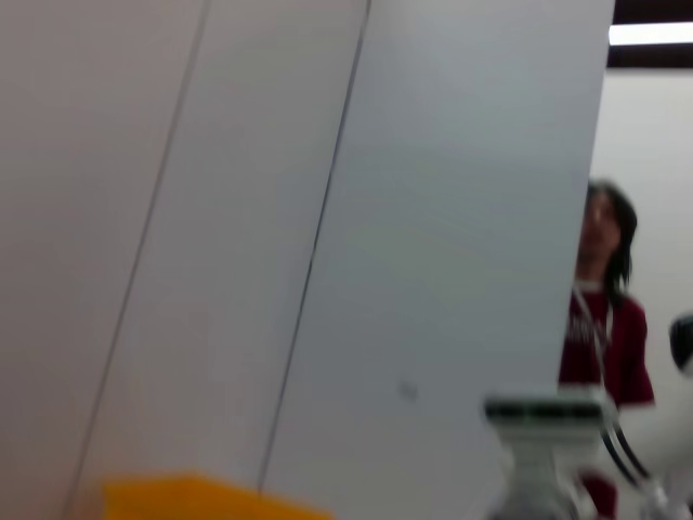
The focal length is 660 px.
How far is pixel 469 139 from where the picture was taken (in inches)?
41.13

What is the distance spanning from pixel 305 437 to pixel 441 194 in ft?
1.409

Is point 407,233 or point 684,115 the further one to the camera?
point 684,115

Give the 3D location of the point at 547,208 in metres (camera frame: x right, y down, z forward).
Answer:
(0.308, -0.080, 0.980)

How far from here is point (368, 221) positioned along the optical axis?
3.487 ft

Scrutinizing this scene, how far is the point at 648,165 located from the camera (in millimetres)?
2438

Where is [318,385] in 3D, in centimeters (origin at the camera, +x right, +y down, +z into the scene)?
(-3.1, 18.9, 102.0)

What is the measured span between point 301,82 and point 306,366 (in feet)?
1.418

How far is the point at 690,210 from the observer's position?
234.3cm

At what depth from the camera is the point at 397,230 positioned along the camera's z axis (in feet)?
3.424

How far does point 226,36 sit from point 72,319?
15.14 inches

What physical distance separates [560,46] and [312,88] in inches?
15.52

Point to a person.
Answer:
(606, 314)

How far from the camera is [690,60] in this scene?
266.5 centimetres

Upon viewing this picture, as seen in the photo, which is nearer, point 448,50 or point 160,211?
point 160,211

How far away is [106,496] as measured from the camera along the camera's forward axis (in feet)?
2.162

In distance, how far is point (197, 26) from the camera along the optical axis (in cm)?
74.2

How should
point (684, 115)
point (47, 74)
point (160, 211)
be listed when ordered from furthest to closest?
point (684, 115)
point (160, 211)
point (47, 74)
